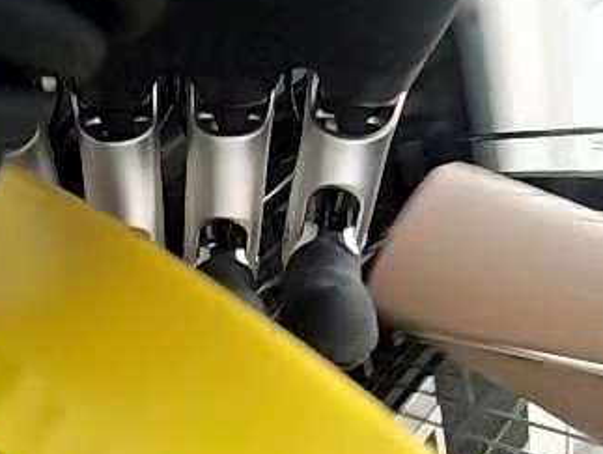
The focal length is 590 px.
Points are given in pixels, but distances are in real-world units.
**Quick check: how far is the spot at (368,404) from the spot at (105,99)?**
7.5 cm

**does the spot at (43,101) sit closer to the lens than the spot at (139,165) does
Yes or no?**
yes

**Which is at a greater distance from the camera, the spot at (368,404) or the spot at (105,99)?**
the spot at (105,99)

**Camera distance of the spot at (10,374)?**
8.0 cm

